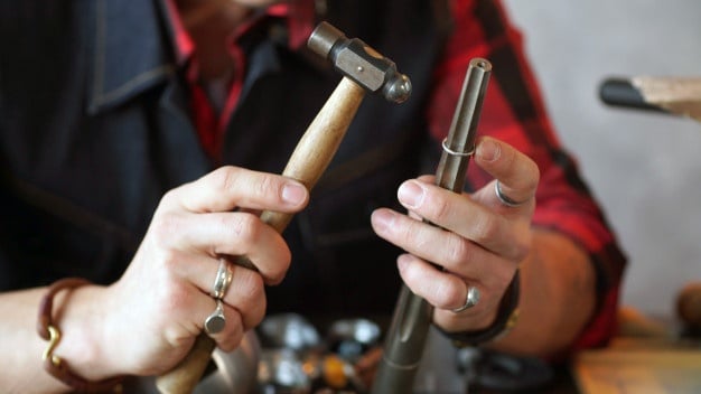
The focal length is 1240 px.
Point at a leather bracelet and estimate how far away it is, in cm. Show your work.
Pixel: (498, 322)
Opposite edges: (460, 347), (520, 287)
Size in pixels = sqrt((520 - 460)^2 + (347 - 287)^2) = 85 px
Physical size ≈ 5.0 cm
Depth = focal length * physical size / size in pixels = 1240 * 5.0 / 85 = 72.9 cm
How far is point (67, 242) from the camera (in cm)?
94.4
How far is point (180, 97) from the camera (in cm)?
90.4
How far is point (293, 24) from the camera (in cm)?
90.9
